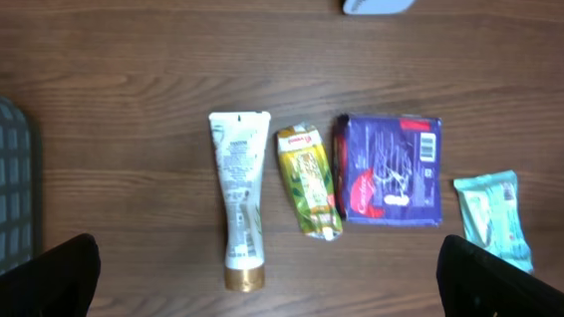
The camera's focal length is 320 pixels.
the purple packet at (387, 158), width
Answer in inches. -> Looks like 4.8 inches.
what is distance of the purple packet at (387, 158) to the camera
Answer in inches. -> 14.7 inches, roughly.
